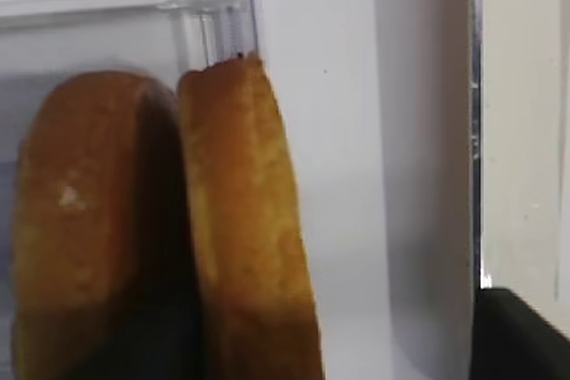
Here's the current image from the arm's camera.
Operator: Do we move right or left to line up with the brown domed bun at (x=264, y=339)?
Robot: left
